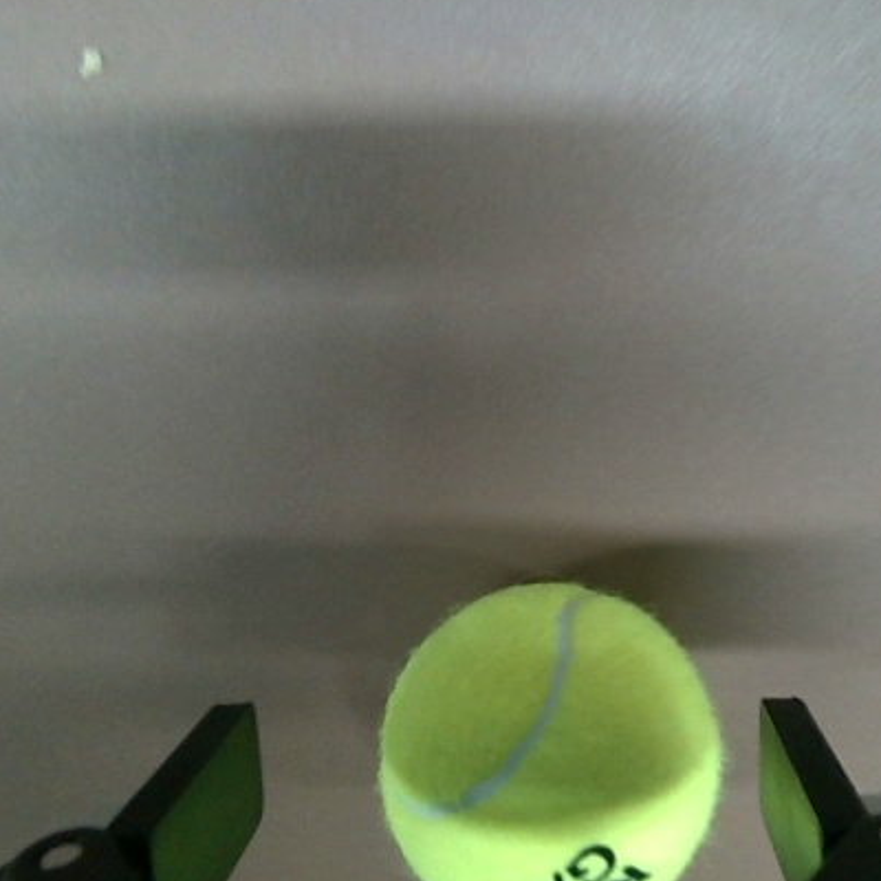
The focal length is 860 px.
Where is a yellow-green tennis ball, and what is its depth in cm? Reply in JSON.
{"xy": [553, 747], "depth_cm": 14.7}
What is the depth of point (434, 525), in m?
0.194
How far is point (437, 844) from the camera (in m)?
0.149
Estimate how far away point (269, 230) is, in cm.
17.6
